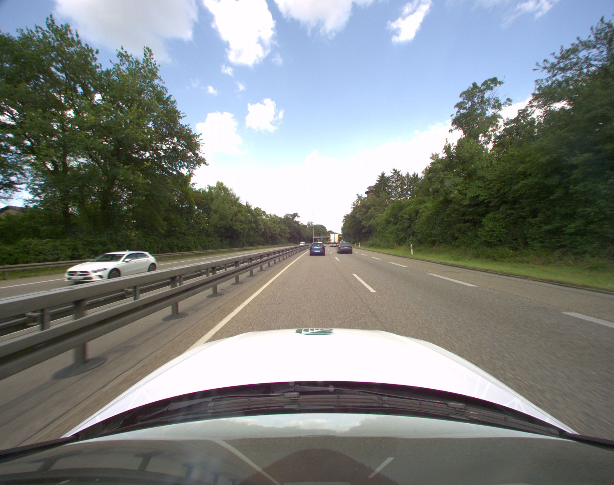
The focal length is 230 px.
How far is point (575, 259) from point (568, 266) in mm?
957

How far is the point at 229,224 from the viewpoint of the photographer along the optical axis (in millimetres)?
45259

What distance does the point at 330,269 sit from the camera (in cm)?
1272

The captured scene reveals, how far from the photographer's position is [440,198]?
57.3 feet

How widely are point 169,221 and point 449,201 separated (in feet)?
105

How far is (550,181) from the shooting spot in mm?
10705

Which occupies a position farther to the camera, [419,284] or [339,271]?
[339,271]

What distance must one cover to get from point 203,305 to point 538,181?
1522cm

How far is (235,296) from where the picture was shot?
21.5 feet

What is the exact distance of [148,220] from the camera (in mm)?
32281

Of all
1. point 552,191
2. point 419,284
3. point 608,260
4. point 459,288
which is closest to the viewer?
point 459,288

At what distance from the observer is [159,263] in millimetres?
14606

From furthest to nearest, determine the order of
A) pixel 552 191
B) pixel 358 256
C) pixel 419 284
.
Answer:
pixel 358 256, pixel 552 191, pixel 419 284

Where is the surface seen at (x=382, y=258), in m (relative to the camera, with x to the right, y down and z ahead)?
(6.50, 1.53, 20.94)

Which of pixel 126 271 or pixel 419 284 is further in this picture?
pixel 126 271

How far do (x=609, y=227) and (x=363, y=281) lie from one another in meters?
10.2

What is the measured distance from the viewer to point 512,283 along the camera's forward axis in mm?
8121

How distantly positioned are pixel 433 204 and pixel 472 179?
4110 mm

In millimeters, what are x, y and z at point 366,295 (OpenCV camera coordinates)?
(1558, 1541, 6538)

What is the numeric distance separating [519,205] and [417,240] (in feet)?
45.2

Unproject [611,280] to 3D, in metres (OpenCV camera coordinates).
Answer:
(9.47, 1.24, 7.24)

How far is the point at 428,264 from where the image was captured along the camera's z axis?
14821mm

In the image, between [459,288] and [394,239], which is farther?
[394,239]
